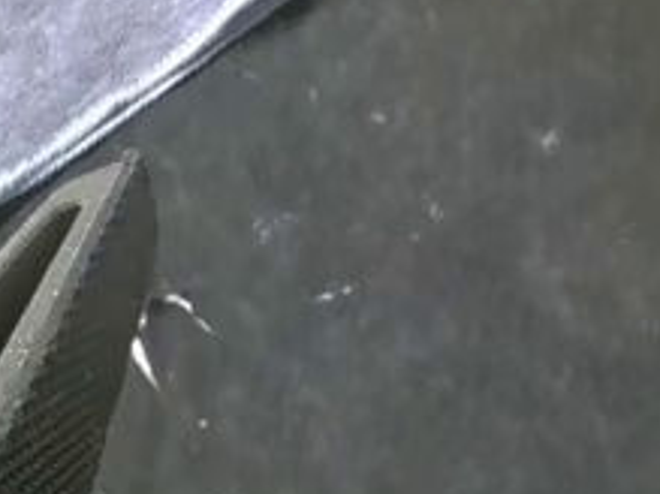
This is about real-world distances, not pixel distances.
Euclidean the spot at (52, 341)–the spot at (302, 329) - 17 cm
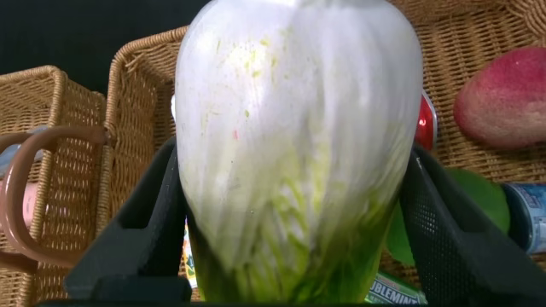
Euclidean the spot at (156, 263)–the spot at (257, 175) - 4 cm
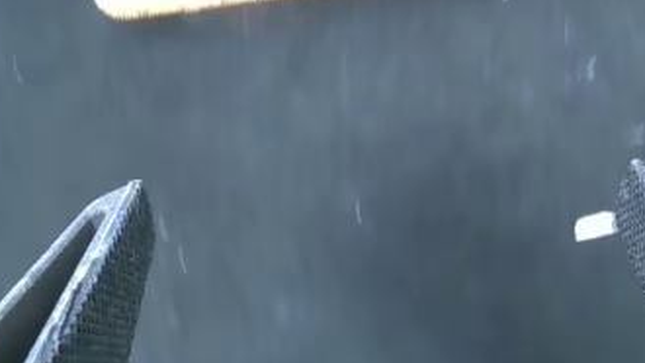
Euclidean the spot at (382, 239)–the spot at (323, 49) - 16 cm
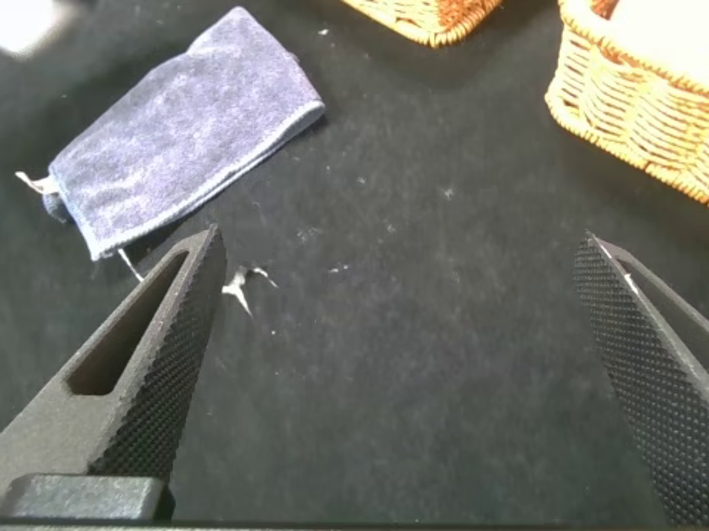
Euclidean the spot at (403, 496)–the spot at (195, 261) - 16 cm
